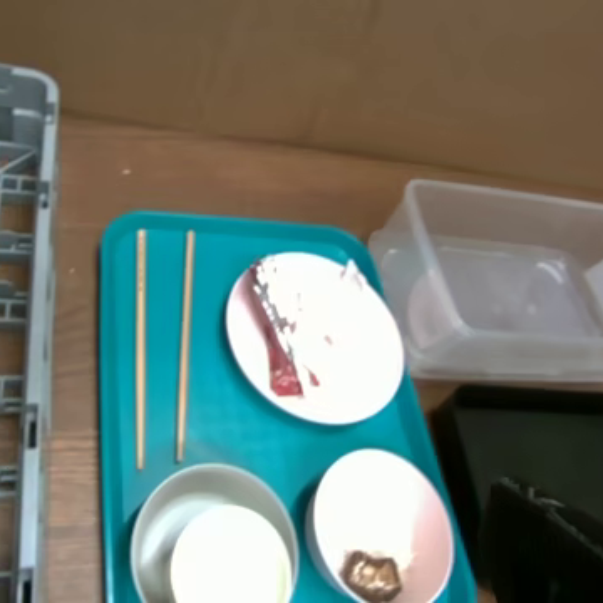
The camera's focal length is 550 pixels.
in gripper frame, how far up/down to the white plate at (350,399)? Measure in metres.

Down by 0.241 meters

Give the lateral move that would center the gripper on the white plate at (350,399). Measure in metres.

Right by 0.121 meters

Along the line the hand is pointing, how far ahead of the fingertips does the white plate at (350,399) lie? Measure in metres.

0.358 meters

